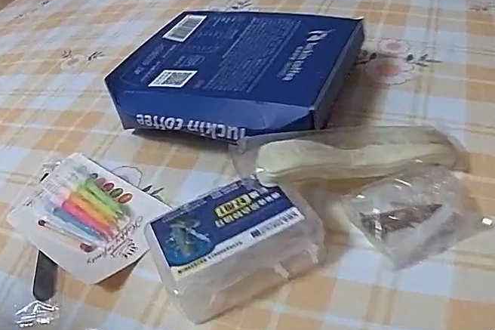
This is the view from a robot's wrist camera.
- the small plastic case at (241, 239) real width: 7.6 cm.
